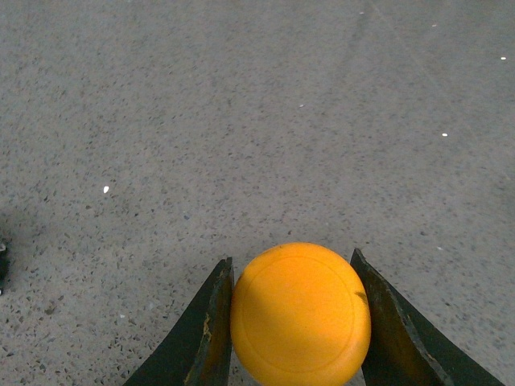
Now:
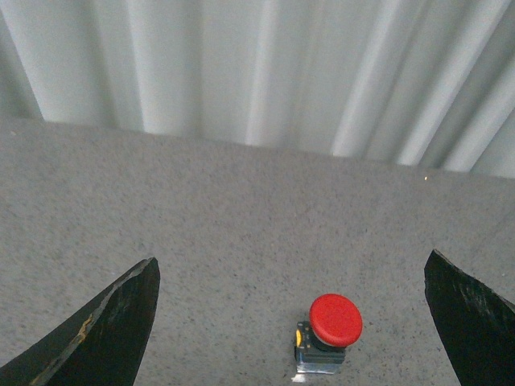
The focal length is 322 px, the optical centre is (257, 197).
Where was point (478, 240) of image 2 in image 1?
[290, 72]
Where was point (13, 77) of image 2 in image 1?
out of view
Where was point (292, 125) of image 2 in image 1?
out of view
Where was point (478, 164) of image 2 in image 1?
out of view
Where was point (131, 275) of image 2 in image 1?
on the gripper
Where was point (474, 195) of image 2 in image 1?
[299, 22]
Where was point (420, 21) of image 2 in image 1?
out of view
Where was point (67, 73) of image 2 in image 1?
out of view
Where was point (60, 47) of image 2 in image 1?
out of view
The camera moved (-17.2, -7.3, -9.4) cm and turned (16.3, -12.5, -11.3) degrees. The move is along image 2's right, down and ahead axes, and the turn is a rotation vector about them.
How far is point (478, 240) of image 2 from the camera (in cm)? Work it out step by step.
In image 1: (290, 72)
Lens distortion: small
Without the rotation = (290, 72) rotated by (-16.3, 12.5, 11.3) degrees = (374, 181)
Parallax in x = 374 - 478 = -104 px
Pixels from centre = 374 - 257 = 117 px
Depth = (focal length * move right - pixels from centre * move ahead) / parallax = (322 * (-17.2) - 117 * (-9.4)) / (-104) = (-5538.4 - (-1099.8)) / (-104) = -4438.6 / (-104) = 42.7 cm
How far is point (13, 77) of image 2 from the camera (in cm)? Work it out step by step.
In image 1: out of view, so can't triangulate
Estimated depth ~ 47.9 cm
